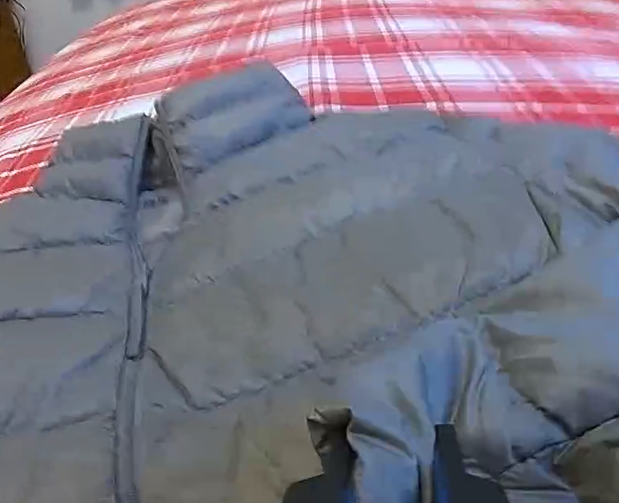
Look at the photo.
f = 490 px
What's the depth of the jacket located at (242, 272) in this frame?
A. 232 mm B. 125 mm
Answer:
A. 232 mm
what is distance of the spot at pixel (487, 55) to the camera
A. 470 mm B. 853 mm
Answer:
A. 470 mm
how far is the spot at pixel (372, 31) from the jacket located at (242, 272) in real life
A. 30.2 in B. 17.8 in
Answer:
B. 17.8 in
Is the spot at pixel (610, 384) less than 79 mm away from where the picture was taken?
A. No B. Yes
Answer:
A. No
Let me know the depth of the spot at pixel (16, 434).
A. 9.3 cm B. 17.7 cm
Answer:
B. 17.7 cm
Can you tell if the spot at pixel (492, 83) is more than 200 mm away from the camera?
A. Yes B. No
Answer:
A. Yes
